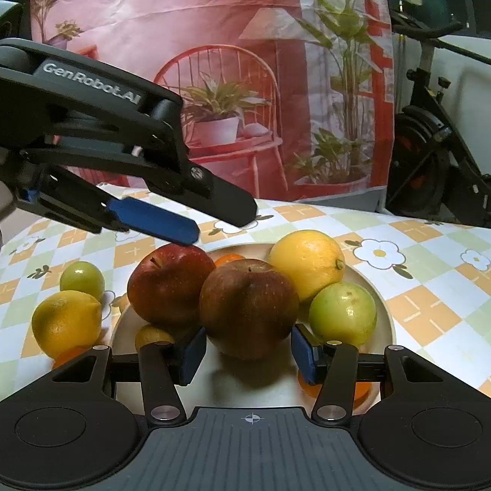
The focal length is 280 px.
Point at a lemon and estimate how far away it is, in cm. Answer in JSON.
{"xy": [65, 323], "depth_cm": 17.8}
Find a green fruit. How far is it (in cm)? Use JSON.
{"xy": [81, 280], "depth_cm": 22.5}
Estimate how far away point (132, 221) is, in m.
0.152
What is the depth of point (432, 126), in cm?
82.1
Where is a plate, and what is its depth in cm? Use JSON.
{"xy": [385, 314], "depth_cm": 17.0}
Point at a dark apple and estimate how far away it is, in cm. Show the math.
Position in the image: (249, 308)
Opposite edges: (212, 271), (280, 341)
Size in the image = √((280 − 212)² + (341 − 271)²) = 98 px
Actual size ≈ 4.8 cm
Depth = focal length × actual size ÷ size in the image = 280 × 4.8 ÷ 98 = 13.7 cm
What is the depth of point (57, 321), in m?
0.175
